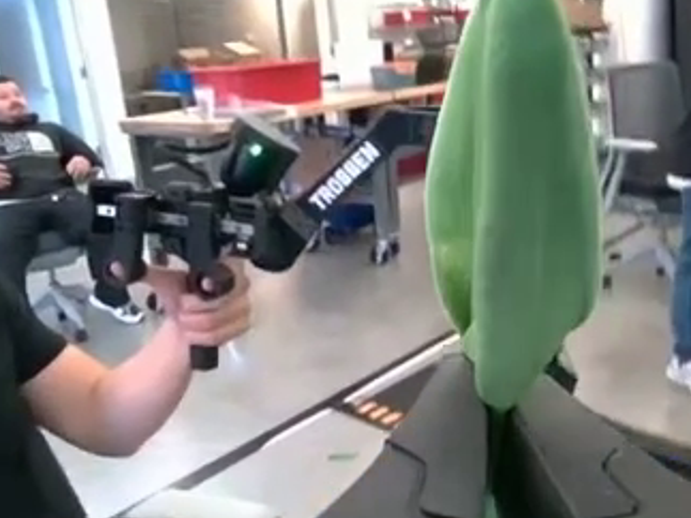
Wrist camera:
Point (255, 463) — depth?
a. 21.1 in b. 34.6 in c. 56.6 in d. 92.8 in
d
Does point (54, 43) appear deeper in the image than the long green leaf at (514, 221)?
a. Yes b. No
a
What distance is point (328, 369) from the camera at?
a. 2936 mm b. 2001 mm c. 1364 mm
a
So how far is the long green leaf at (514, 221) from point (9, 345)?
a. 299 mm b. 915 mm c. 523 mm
b
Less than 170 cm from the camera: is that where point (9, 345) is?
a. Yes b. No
a
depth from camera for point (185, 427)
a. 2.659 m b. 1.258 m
a
